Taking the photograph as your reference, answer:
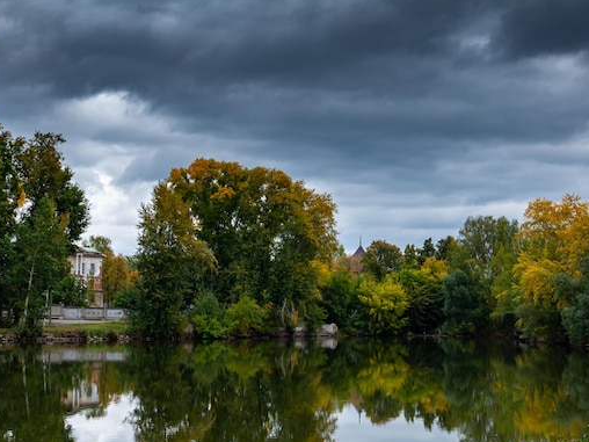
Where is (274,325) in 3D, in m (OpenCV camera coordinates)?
(-1.65, 8.50, 60.43)

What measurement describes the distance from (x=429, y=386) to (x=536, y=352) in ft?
75.6

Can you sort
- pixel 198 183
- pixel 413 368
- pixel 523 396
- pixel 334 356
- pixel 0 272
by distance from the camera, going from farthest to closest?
pixel 198 183, pixel 0 272, pixel 334 356, pixel 413 368, pixel 523 396

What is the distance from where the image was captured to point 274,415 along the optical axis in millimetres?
18296

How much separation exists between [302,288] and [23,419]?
42.3 meters

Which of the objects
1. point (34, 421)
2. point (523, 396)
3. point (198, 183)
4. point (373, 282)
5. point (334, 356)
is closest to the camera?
point (34, 421)

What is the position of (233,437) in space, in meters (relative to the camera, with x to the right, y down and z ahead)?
(-1.24, 4.43, 15.16)

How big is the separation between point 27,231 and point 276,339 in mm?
22382

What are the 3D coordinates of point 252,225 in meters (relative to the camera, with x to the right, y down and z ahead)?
(-3.35, 0.37, 58.60)

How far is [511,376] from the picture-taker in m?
29.6

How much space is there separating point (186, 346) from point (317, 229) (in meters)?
16.8

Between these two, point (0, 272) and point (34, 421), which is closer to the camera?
point (34, 421)

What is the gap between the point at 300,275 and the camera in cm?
5884

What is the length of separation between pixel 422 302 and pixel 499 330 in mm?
8049

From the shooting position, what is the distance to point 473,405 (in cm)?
2095

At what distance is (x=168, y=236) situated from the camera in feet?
172

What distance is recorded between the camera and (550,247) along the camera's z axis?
52.6 m

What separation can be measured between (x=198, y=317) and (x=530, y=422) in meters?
38.3

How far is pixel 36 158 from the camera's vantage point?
175ft

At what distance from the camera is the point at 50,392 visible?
875 inches

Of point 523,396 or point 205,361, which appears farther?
point 205,361

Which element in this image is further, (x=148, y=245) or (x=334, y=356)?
(x=148, y=245)

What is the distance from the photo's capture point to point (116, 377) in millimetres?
26754
